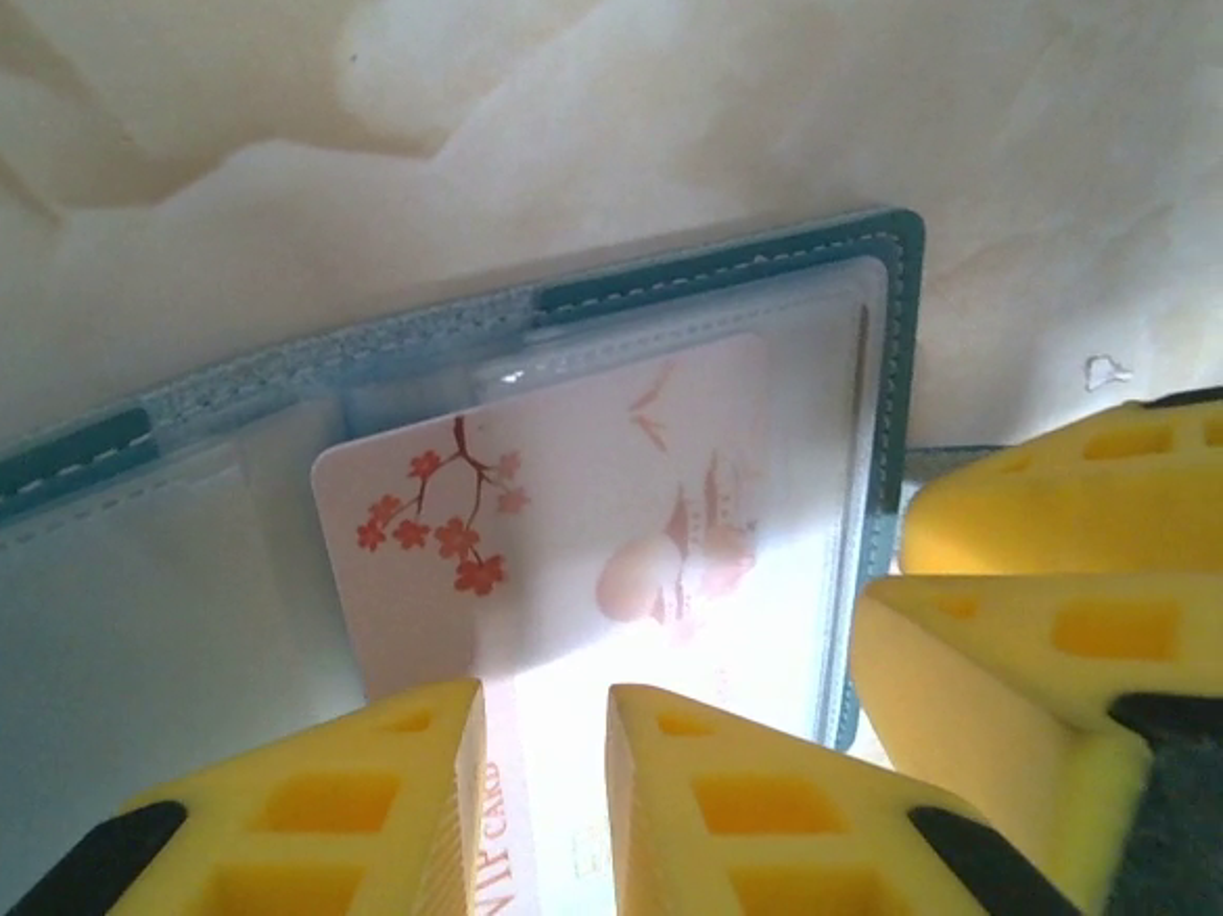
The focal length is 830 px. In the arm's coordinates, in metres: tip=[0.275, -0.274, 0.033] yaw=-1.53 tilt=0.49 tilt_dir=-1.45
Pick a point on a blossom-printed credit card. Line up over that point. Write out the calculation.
Blossom-printed credit card: pixel (561, 540)
Where the gripper would land: (510, 669)
Error right in the image ≈ 0.007 m
Error up in the image ≈ 0.016 m
Image right, in the arm's axes = (cos(yaw), sin(yaw)) = (cos(-1.53), sin(-1.53)) = (0.041, -0.999)
Image up, in the arm's axes = (-sin(yaw), cos(yaw)) = (0.999, 0.041)
Move = error right · image right + error up · image up = 0.007 · (0.041, -0.999) + 0.016 · (0.999, 0.041) = (0.016, -0.006) m
Goal = tip + move = (0.275, -0.274) + (0.016, -0.006) = (0.291, -0.280) m
Distance to move = √(0.016² + (-0.006)²) = 0.017 m
Lined up before moving (within 0.02 m)? 0.017 < 0.02, so yes
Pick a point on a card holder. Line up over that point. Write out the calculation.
Card holder: pixel (116, 611)
Where the gripper would land: (510, 669)
Error right in the image ≈ -0.041 m
Error up in the image ≈ 0.018 m
Image right, in the arm's axes = (cos(yaw), sin(yaw)) = (cos(-1.53), sin(-1.53)) = (0.041, -0.999)
Image up, in the arm's axes = (-sin(yaw), cos(yaw)) = (0.999, 0.041)
Move = error right · image right + error up · image up = -0.041 · (0.041, -0.999) + 0.018 · (0.999, 0.041) = (0.016, 0.042) m
Goal = tip + move = (0.275, -0.274) + (0.016, 0.042) = (0.291, -0.232) m
Distance to move = √(0.016² + 0.042²) = 0.045 m
Lined up before moving (within 0.02 m)? 0.045 ≥ 0.02, so no
